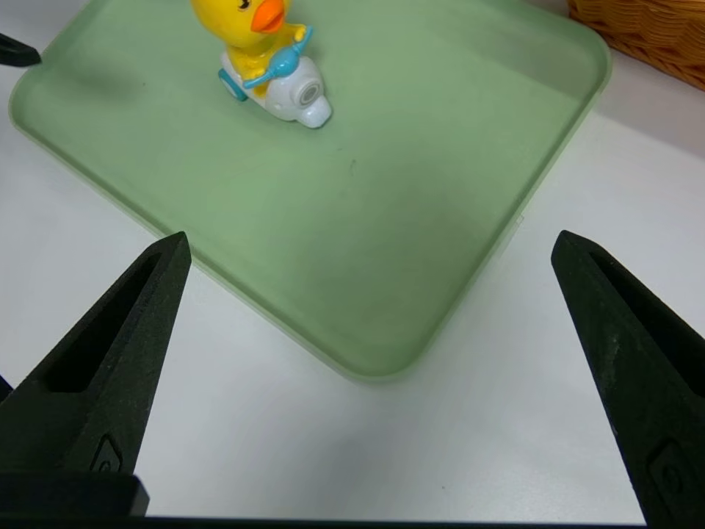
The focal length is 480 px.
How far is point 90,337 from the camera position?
8.0cm

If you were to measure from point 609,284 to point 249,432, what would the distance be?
0.774 feet

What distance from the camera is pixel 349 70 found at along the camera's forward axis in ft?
1.121

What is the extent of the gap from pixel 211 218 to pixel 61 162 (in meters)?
0.130

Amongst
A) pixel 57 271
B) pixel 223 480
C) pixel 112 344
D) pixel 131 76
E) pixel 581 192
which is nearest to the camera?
pixel 112 344

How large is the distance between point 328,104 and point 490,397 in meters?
0.208

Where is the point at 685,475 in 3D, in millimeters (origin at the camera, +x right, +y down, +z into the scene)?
(50, 32, 73)

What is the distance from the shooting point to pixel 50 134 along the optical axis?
363 mm

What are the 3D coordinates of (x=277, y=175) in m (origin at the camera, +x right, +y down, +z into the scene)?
(-0.052, -0.061, 0.326)

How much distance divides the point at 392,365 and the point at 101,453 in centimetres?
22.3

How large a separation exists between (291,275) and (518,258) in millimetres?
139

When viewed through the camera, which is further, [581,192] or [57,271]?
[57,271]

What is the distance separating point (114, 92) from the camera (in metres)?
0.366

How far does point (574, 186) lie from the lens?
300 millimetres

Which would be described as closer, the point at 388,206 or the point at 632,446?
the point at 632,446

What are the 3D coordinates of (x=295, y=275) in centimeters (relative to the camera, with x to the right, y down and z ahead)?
(-3.7, 0.7, 30.4)

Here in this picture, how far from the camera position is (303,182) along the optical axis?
1.055 ft

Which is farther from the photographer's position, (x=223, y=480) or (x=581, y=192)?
(x=581, y=192)

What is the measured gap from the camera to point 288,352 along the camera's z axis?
293mm

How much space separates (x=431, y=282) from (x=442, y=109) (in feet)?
0.393

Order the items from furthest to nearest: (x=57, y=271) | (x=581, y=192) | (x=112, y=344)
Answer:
1. (x=57, y=271)
2. (x=581, y=192)
3. (x=112, y=344)

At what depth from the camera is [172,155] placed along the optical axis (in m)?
0.342

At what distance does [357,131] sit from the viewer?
32.7 centimetres
